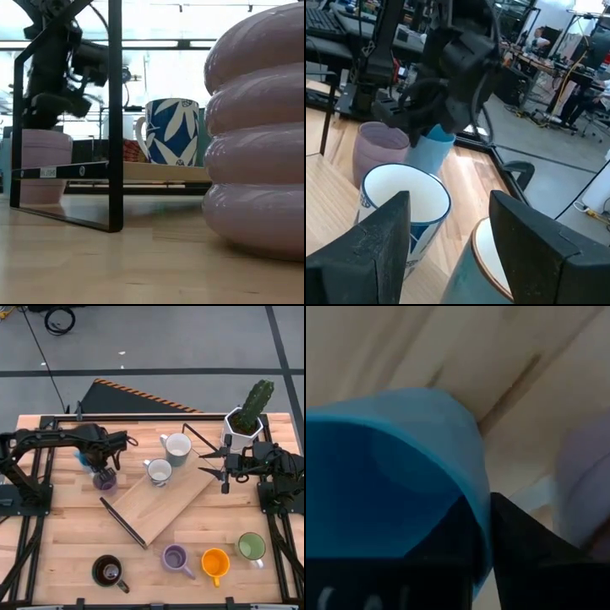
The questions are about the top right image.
The along-axis distance from the fingertips to the blue mug at (x=433, y=152) works out to 14.7 inches.
